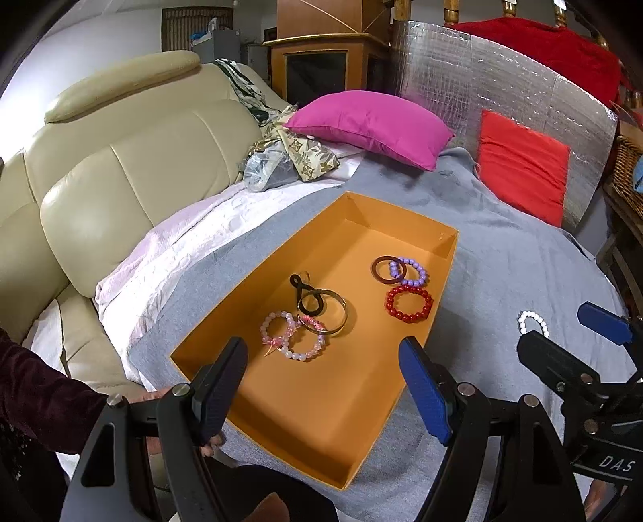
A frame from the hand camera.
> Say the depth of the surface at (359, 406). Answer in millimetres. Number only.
223
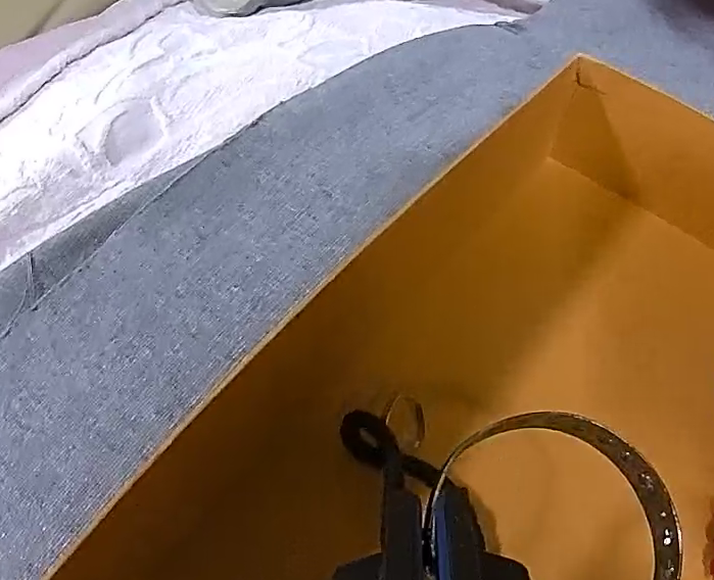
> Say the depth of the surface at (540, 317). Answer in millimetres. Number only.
229
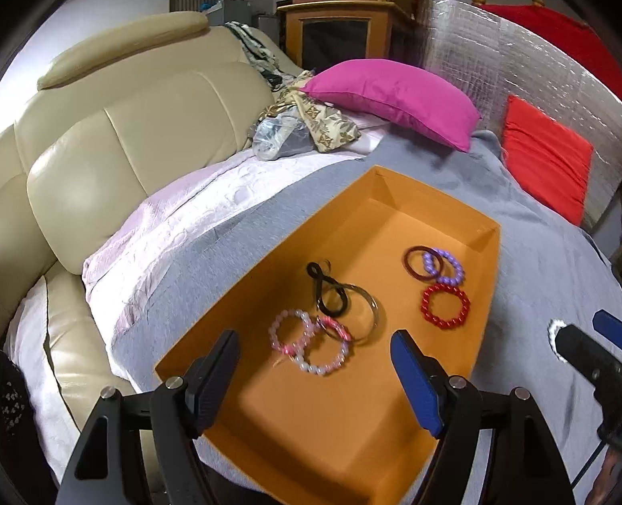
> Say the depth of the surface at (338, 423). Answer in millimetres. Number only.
167
